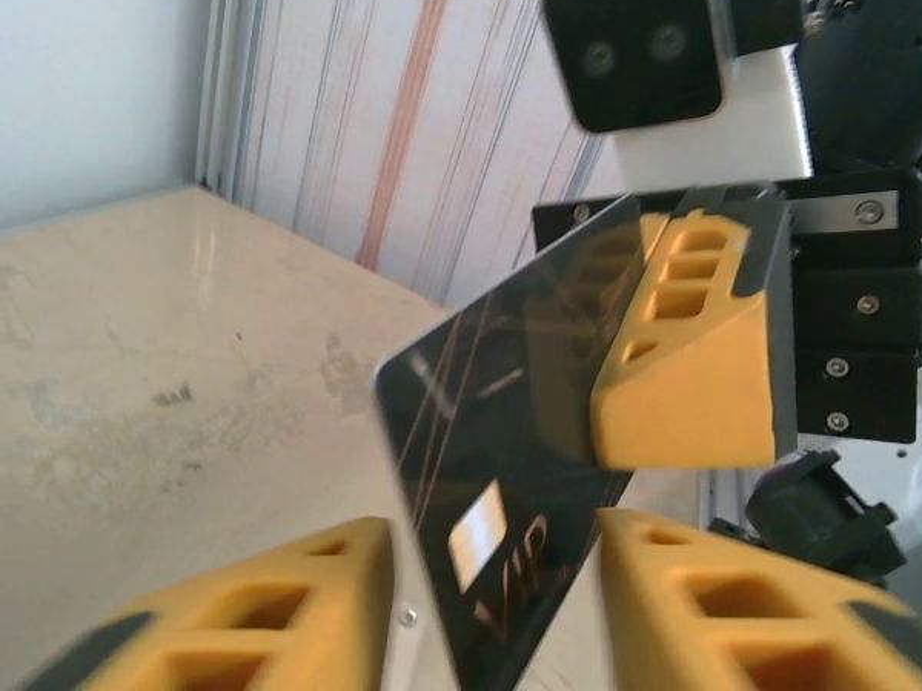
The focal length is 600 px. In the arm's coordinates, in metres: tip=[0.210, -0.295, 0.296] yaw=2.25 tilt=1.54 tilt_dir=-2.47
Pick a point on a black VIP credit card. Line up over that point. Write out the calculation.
Black VIP credit card: at (483, 400)
Spot straight below the gripper: (490, 537)
Error right in the picture ≈ -0.009 m
Error up in the picture ≈ -0.005 m, after correcting for the viewing angle (in raw pixels, the point is above the landing spot)
Picture right, in the arm's axes = (cos(yaw), sin(yaw)) = (cos(2.25), sin(2.25)) = (-0.628, 0.778)
Picture up, in the arm's axes = (-sin(yaw), cos(yaw)) = (-0.778, -0.628)
Move = error right × picture right + error up × picture up = -0.009 × (-0.628, 0.778) + (-0.005) × (-0.778, -0.628) = (0.010, -0.004) m
Goal = tip + move = (0.210, -0.295) + (0.010, -0.004) = (0.220, -0.299) m
Distance to move = √(0.010² + (-0.004)²) = 0.011 m
Lined up before the move (within 0.02 m)? 0.011 < 0.02, so yes
